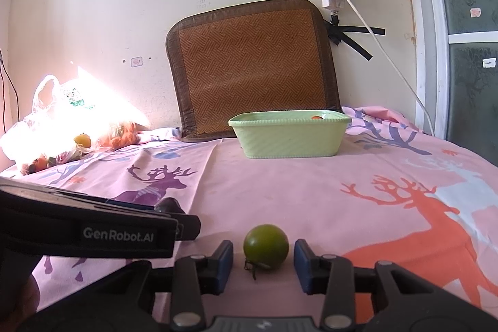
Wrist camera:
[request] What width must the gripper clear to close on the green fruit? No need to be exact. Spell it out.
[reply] Twenty-six millimetres
